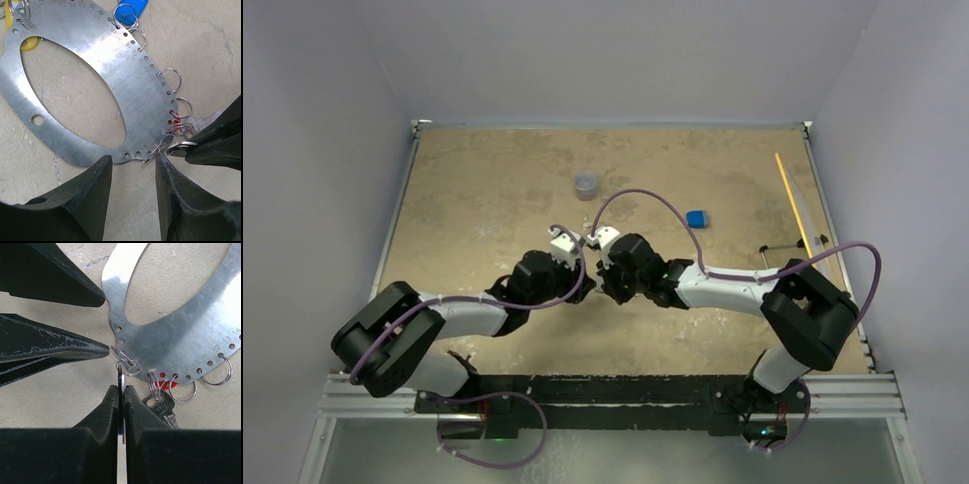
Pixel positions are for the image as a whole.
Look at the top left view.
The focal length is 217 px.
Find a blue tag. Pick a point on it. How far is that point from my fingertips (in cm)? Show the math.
Where the fingertips would meet: pixel (134, 159), depth ~ 14.8 cm
Blue tag: pixel (132, 10), depth ~ 20.8 cm
Forward = object depth - fingertip depth = 20.8 - 14.8 = 6.0 cm
Right of the fingertips ~ -0.4 cm
Down from the fingertips ~ -13.4 cm
Total distance = sqrt(forward**2 + right**2 + down**2) = sqrt(6.0**2 + (-0.4)**2 + (-13.4)**2) = 14.7 cm
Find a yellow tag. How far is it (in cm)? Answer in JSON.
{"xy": [28, 44], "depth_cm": 17.4}
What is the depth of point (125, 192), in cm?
17.4
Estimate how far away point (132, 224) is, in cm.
17.1
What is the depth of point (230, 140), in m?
0.115
